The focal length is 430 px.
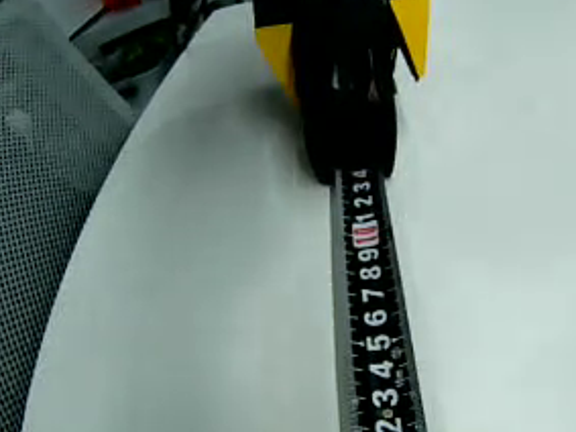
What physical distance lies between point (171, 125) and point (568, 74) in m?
0.275

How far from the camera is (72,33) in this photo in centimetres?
103.4

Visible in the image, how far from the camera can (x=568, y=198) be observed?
16.5cm

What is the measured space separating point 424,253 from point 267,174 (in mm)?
95

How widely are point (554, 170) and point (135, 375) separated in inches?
8.36

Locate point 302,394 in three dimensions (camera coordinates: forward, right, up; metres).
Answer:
(0.139, 0.003, -0.061)

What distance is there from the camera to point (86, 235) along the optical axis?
0.233 m

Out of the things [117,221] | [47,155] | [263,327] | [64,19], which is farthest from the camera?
[64,19]

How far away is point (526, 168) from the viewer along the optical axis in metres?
0.184

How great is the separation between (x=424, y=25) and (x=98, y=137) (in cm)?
26.0

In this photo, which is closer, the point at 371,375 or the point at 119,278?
the point at 371,375

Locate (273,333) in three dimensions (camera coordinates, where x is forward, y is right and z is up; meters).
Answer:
(0.159, -0.006, -0.044)

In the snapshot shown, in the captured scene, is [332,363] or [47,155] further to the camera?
[47,155]

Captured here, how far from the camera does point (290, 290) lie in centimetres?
17.1

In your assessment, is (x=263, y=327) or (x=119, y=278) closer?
(x=263, y=327)

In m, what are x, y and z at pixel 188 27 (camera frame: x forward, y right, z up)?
(1.121, -0.304, 0.526)

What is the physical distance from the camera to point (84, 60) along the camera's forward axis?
33.4 centimetres

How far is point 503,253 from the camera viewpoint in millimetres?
156

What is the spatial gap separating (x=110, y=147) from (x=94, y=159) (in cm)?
2.2

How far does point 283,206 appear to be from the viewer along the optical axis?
204 mm

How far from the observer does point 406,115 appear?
0.235 metres

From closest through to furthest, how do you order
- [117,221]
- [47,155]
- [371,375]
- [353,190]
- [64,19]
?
[371,375] < [353,190] < [117,221] < [47,155] < [64,19]

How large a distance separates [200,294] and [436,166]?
0.410 ft
